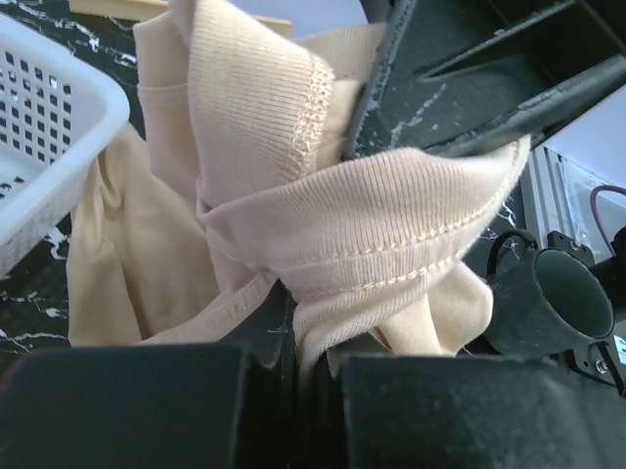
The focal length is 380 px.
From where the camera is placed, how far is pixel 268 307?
10.2 centimetres

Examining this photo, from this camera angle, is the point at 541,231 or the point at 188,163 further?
the point at 541,231

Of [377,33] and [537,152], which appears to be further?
[537,152]

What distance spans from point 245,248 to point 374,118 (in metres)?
0.047

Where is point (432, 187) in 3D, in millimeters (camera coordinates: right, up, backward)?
(25, 11, -80)

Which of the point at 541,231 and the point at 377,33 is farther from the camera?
the point at 541,231

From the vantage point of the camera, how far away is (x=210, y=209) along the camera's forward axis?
0.105 metres

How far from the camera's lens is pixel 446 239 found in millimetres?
83

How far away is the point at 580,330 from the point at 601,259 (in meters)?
0.257

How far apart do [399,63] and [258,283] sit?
0.227 feet

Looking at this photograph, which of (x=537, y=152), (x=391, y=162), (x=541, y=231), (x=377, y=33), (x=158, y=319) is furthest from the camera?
(x=537, y=152)

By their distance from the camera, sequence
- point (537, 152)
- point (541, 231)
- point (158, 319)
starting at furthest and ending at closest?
point (537, 152), point (541, 231), point (158, 319)

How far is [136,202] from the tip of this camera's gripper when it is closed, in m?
0.180

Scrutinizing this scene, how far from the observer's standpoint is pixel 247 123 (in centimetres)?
8.3

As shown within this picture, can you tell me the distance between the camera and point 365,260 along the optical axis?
0.265 ft

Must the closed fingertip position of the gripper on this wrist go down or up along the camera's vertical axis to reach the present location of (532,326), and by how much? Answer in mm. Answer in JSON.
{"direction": "down", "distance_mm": 61}

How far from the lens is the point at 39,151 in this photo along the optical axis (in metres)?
0.294

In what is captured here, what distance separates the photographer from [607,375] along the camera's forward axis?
0.111 feet

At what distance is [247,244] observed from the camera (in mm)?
101

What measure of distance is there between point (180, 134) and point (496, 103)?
3.57 inches

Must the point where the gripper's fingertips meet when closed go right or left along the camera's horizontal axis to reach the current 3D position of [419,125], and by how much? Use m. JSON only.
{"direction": "right", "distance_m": 0.027}

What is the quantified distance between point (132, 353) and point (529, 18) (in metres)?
0.124

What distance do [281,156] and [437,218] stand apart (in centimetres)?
3.6

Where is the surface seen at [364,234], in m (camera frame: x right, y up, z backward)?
(0.011, 0.001, -0.081)

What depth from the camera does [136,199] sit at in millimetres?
271

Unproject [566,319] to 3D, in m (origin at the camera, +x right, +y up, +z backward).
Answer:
(0.241, -0.078, -0.361)

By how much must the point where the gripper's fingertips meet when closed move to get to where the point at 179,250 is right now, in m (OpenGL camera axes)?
(-0.093, 0.010, -0.119)
